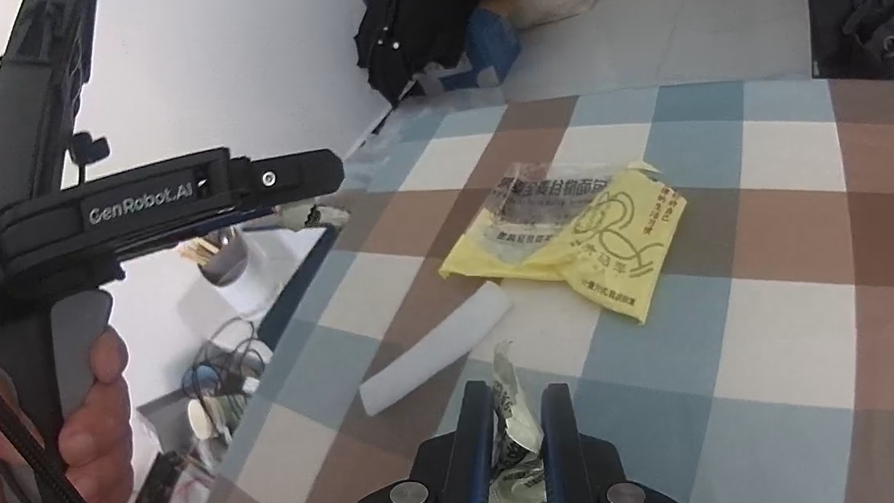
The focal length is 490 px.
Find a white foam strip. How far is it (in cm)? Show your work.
Location: (437, 353)
Edge pixels: (364, 409), (506, 293)
Size in pixels = √((506 − 364)² + (409 − 293)²) = 183 px
Physical size ≈ 10.0 cm
Distance from the camera = focal length × physical size / size in pixels = 490 × 10.0 / 183 = 26.8 cm
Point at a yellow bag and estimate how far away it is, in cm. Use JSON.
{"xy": [602, 249], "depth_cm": 24.6}
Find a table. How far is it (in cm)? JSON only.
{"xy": [864, 314], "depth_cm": 18.7}
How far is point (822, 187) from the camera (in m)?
0.237
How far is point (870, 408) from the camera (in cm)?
16.2
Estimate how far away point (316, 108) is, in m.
1.157
